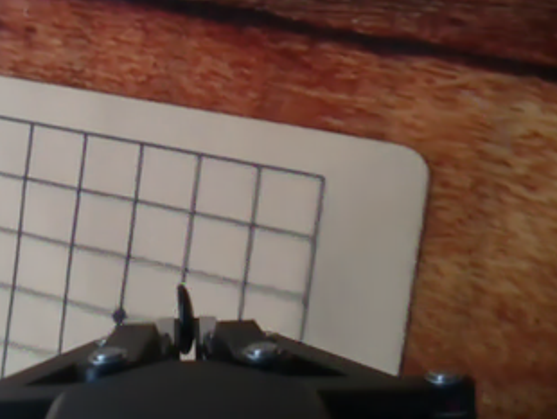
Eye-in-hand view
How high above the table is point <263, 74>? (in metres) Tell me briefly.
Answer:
Relative to the table, the height of point <263, 74> is 0.000 m.
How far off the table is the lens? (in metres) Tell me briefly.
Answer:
The lens's height over the table is 0.294 m.
